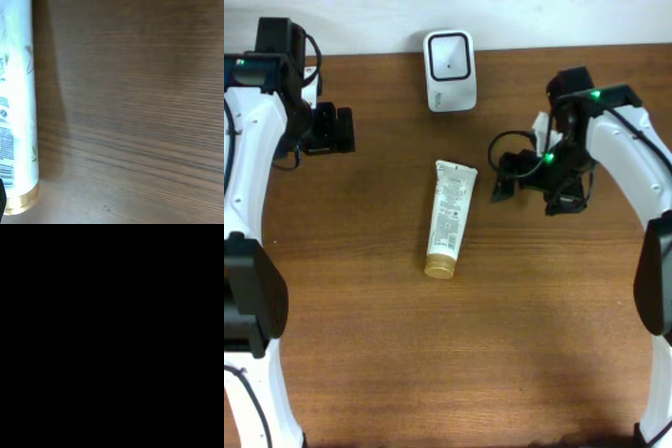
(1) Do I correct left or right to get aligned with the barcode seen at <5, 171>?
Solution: Going by the photo, left.
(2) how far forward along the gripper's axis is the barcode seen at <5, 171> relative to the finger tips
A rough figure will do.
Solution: The barcode seen at <5, 171>: 83 millimeters.
